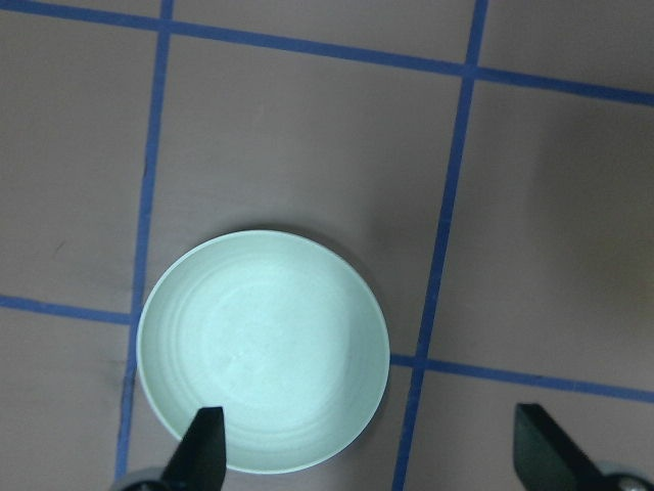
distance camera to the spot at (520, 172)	0.379 metres
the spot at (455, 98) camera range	0.374 metres
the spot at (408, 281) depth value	0.391 metres
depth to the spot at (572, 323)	0.391 metres
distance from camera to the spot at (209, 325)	0.396 metres
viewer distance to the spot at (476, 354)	0.396 metres
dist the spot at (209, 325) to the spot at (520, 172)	0.283 metres
